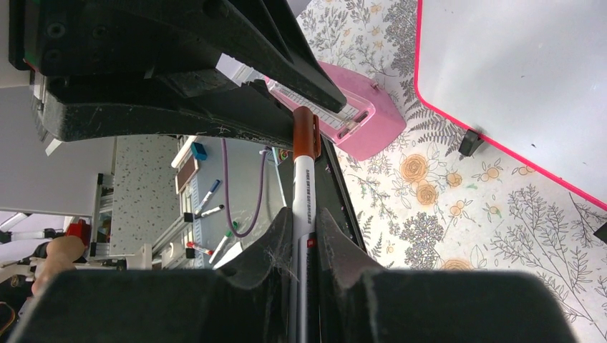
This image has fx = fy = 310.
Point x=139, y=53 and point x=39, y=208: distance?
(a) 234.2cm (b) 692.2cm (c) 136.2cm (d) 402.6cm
(a)
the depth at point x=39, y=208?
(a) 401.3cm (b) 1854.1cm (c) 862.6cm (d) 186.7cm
(d)
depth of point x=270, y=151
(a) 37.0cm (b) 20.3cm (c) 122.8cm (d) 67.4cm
(d)
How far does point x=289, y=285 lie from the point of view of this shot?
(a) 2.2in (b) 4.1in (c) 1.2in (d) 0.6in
(b)
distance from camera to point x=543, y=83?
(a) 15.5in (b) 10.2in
(b)
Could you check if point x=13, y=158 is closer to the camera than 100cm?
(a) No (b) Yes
(a)
